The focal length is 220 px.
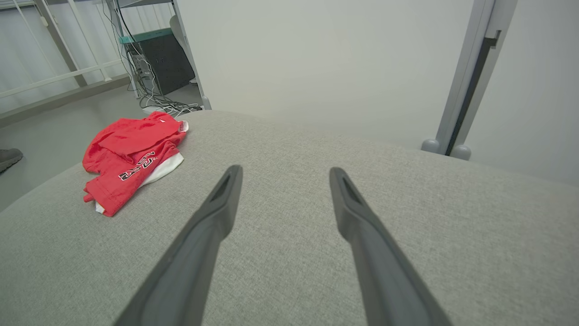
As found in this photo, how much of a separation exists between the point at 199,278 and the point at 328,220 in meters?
0.186

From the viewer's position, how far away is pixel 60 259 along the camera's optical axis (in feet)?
0.781

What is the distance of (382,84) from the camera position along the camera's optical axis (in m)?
0.575

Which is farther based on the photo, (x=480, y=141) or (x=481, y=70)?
(x=480, y=141)

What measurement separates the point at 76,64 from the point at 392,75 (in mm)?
2689

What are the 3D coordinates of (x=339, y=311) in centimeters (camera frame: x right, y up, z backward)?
(3.9, -11.4, -16.4)

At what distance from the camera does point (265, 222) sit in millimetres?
239

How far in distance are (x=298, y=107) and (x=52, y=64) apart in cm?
239.0

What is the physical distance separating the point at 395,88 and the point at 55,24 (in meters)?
2.699

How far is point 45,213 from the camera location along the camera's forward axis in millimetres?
300

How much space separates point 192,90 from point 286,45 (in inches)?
62.40

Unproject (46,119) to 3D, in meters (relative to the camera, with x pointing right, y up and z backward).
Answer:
(-2.054, 0.342, -1.782)

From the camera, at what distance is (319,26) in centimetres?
59.5

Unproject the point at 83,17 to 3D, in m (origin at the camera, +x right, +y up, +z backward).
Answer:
(-1.858, 1.292, -1.902)

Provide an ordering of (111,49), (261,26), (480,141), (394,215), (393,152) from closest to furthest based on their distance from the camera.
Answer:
1. (394,215)
2. (393,152)
3. (480,141)
4. (261,26)
5. (111,49)

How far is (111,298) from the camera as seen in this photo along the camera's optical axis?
19.6 cm

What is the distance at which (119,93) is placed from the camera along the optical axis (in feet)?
7.240

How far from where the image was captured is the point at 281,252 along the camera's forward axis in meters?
0.208

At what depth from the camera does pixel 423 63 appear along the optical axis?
1.645 feet

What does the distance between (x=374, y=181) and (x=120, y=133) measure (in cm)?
44.5

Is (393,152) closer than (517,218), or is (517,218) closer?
(517,218)

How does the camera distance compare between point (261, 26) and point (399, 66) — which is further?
point (261, 26)

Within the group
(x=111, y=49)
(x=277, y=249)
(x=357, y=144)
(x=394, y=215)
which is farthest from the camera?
(x=111, y=49)
